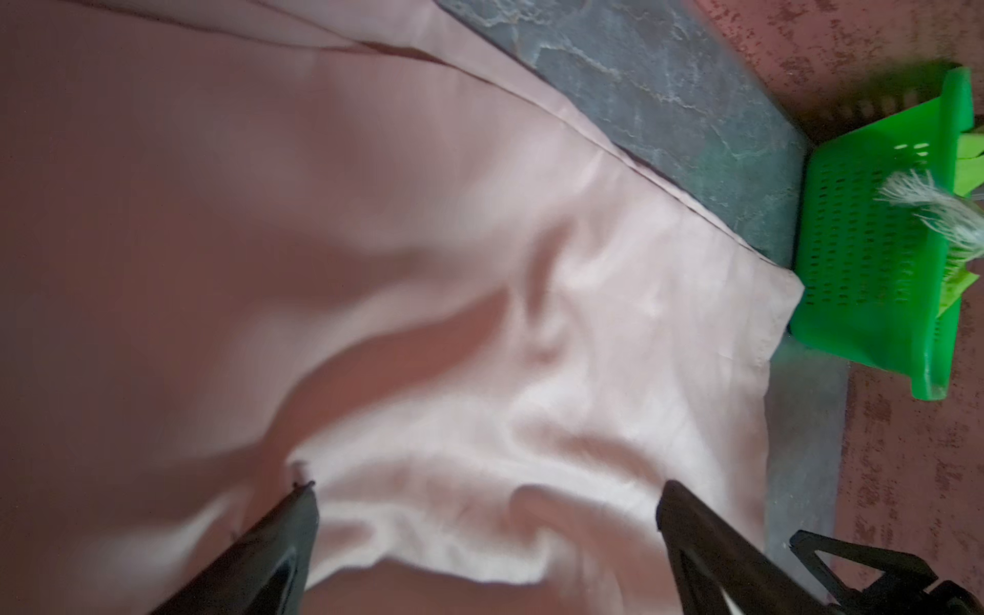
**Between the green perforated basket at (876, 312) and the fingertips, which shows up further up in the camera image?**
the green perforated basket at (876, 312)

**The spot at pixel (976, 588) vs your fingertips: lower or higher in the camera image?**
lower

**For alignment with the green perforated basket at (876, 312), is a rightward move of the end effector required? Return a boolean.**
true

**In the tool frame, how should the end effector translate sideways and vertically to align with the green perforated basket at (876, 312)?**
right: 13.4 in, then down: 2.0 in

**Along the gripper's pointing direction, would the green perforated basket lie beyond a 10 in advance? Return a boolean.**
false

